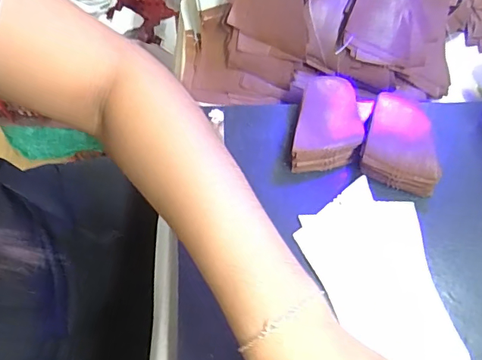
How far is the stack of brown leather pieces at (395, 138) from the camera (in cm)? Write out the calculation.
Opposite edges: (416, 102), (393, 188)
True span: about 7.8 cm
Span in the image = sqrt((416 - 393)^2 + (188 - 102)^2) = 89 px
Focal length: about 440 px
Distance = focal length * true span / span in the image = 440 * 7.8 / 89 = 38.6 cm
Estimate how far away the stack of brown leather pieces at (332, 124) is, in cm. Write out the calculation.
Opposite edges: (328, 76), (328, 170)
True span: about 8.4 cm
Span in the image = 170 - 76 = 94 px
Distance = focal length * true span / span in the image = 440 * 8.4 / 94 = 39.3 cm
